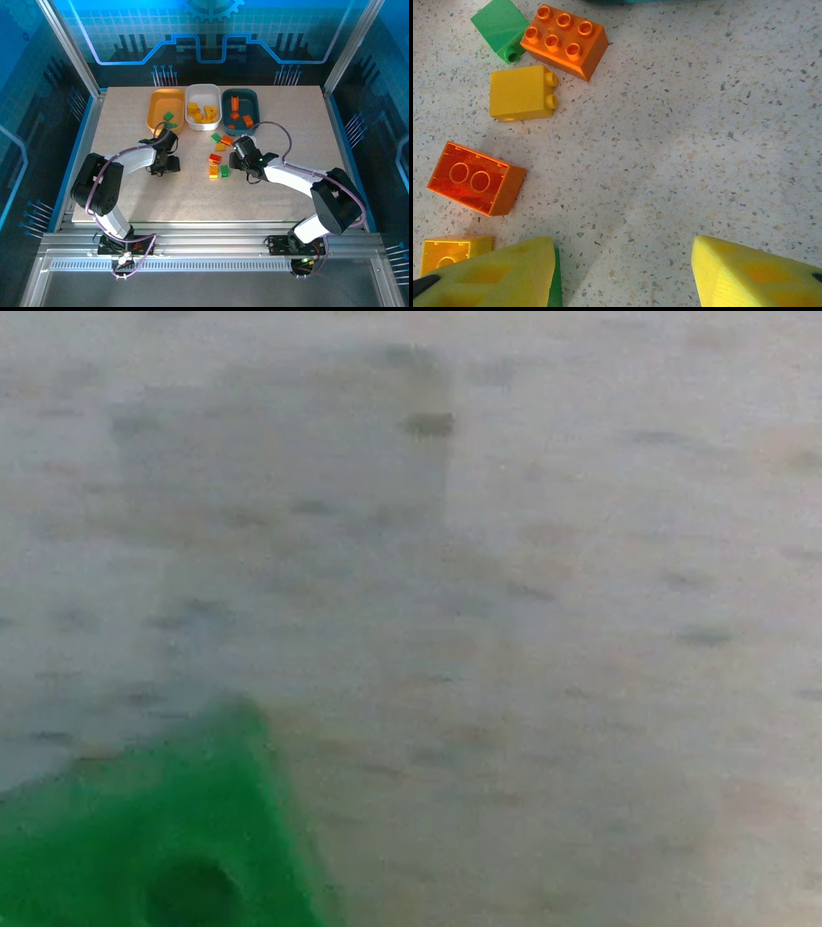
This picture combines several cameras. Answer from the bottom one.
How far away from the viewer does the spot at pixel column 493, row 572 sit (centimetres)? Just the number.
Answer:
9.1
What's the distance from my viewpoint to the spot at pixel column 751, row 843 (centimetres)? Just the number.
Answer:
9.8
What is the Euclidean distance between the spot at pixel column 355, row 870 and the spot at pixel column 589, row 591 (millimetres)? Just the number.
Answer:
35
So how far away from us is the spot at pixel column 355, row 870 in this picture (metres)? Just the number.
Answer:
0.093
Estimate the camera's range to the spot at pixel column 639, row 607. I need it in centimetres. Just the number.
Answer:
9.3
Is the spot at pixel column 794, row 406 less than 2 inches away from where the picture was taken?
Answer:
no
